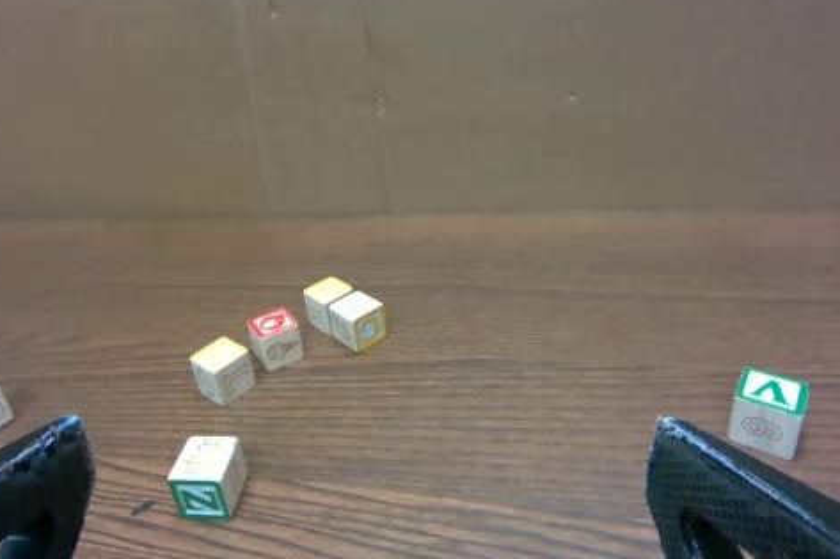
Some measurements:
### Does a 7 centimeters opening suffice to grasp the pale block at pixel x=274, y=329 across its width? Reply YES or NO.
YES

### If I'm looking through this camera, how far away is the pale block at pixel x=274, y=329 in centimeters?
41.7 centimeters

